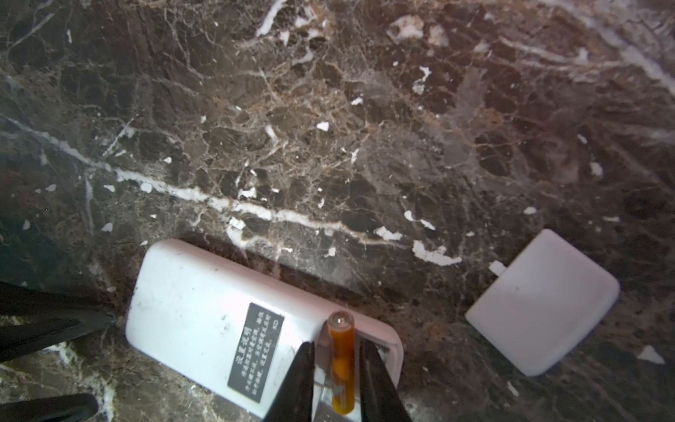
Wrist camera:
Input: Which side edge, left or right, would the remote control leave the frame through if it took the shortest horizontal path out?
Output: left
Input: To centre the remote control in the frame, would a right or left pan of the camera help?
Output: left
